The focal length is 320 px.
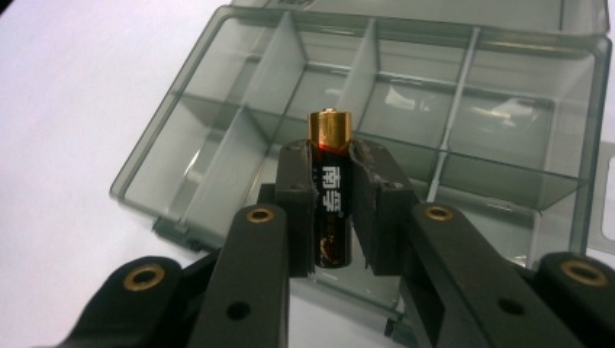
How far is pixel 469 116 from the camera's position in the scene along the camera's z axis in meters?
0.17

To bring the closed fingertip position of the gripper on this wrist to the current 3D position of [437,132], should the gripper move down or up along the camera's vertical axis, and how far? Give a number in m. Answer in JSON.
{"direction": "up", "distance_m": 0.029}

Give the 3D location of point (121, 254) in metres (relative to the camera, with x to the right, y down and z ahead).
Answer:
(-0.114, 0.049, 0.192)

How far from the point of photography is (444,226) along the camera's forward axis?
6.7cm

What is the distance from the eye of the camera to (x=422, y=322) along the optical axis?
0.220 ft

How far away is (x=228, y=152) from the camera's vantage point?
0.16 m

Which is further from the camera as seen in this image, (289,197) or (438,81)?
(438,81)

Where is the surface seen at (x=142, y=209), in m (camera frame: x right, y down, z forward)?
(-0.083, 0.018, 0.159)

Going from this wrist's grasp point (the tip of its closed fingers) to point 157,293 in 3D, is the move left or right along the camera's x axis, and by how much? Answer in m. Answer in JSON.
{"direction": "left", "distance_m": 0.036}

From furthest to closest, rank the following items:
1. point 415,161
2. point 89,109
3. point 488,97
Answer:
1. point 89,109
2. point 488,97
3. point 415,161

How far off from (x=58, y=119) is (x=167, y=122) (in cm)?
15.0

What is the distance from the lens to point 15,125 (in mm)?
267

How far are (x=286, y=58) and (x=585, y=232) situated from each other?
6.23 inches

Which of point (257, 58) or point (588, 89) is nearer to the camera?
point (588, 89)

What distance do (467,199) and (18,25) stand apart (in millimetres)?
455

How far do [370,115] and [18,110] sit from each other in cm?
30.4

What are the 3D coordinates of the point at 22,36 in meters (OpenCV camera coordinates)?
(-0.290, -0.140, 0.321)

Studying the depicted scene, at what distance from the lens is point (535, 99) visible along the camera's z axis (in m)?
0.16

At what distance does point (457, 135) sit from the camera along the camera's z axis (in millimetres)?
167

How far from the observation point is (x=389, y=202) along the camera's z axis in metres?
0.07

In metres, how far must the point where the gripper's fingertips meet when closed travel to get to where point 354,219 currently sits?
0.02

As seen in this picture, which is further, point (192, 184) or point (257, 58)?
point (257, 58)

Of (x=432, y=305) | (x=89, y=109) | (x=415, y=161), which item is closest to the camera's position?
(x=432, y=305)

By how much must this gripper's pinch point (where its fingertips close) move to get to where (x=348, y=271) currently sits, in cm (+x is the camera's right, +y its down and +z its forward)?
(1.2, 4.2, 4.2)

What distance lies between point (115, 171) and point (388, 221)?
210 mm

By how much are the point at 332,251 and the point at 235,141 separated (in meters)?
0.09

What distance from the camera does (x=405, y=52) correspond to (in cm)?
19.4
